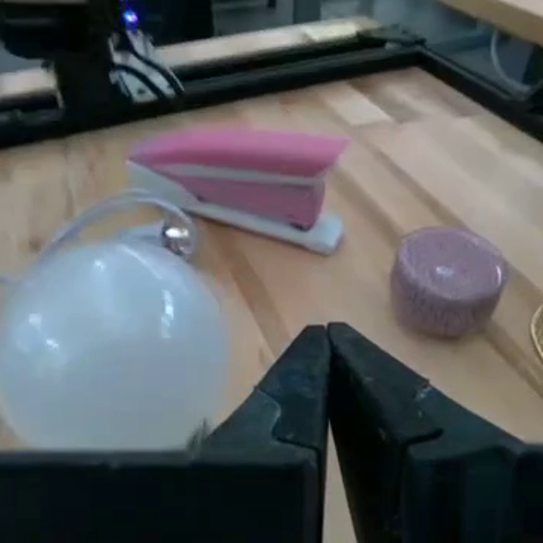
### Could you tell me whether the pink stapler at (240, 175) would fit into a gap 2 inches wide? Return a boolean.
False

